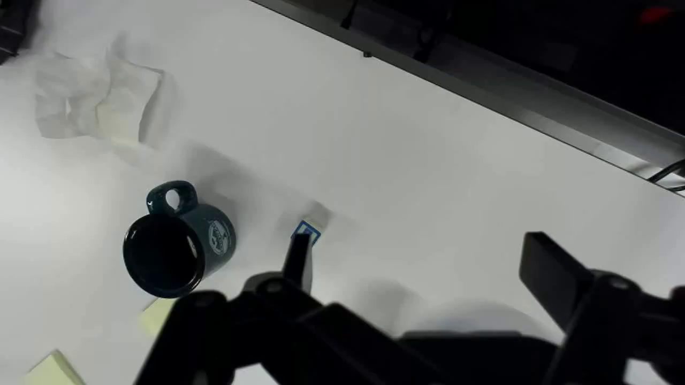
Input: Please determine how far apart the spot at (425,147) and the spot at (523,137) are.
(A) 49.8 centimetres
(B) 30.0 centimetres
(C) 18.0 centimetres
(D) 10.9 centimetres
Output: (D)
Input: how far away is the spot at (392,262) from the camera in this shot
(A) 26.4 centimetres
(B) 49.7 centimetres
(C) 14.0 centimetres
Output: (B)
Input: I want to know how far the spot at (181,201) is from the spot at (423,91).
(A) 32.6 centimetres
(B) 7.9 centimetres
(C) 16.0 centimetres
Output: (A)
